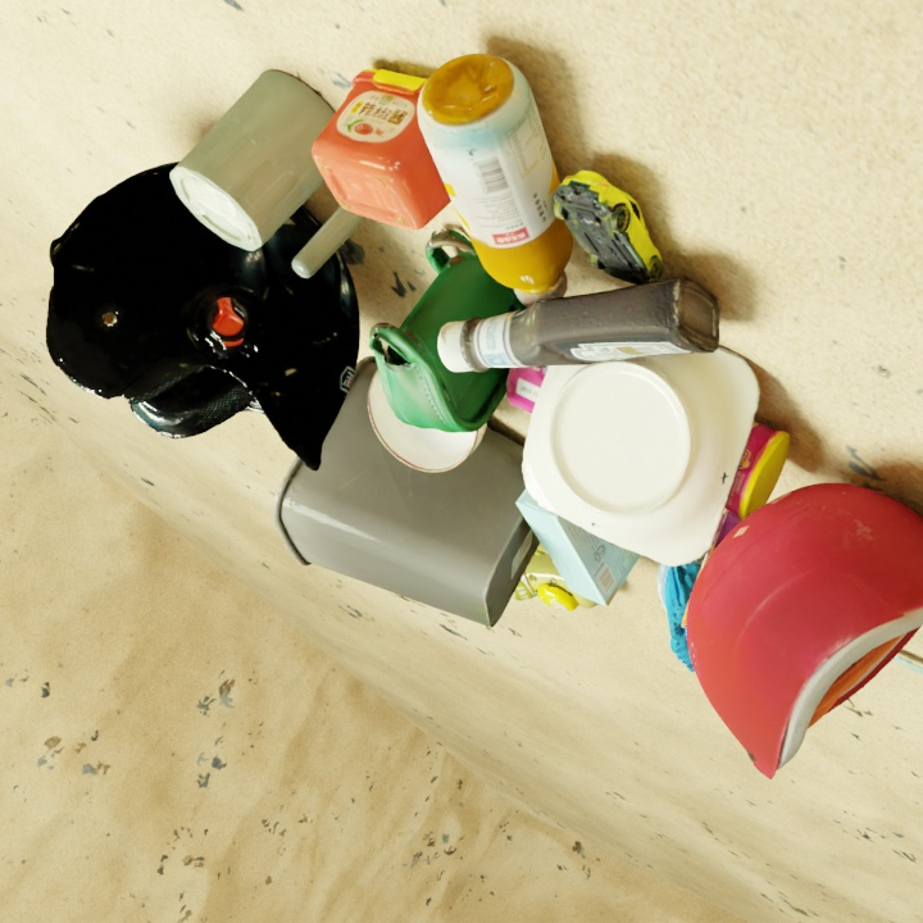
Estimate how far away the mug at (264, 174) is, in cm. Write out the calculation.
Edges: (217, 121), (345, 242)
Physical size parallel to the image plane ≈ 12.8 cm
Size in the image = sqrt((345 - 217)^2 + (242 - 121)^2) = 176 px
Focal length ≈ 1180 px
Depth = focal length * physical size / size in the image = 1180 * 12.8 / 176 = 85.8 cm
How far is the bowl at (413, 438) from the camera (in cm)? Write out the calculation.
Edges: (368, 388), (474, 452)
Physical size parallel to the image plane ≈ 11.4 cm
Size in the image = sqrt((474 - 368)^2 + (452 - 388)^2) = 124 px
Depth = focal length * physical size / size in the image = 1180 * 11.4 / 124 = 108.5 cm
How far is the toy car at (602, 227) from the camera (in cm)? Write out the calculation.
Edges: (573, 173), (647, 282)
Physical size parallel to the image plane ≈ 8.3 cm
Size in the image = sqrt((647 - 573)^2 + (282 - 173)^2) = 132 px
Depth = focal length * physical size / size in the image = 1180 * 8.3 / 132 = 74.2 cm
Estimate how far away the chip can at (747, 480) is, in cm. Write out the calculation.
Edges: (509, 401), (782, 468)
Physical size parallel to the image plane ≈ 21.1 cm
Size in the image = sqrt((782 - 509)^2 + (468 - 401)^2) = 281 px
Depth = focal length * physical size / size in the image = 1180 * 21.1 / 281 = 88.6 cm
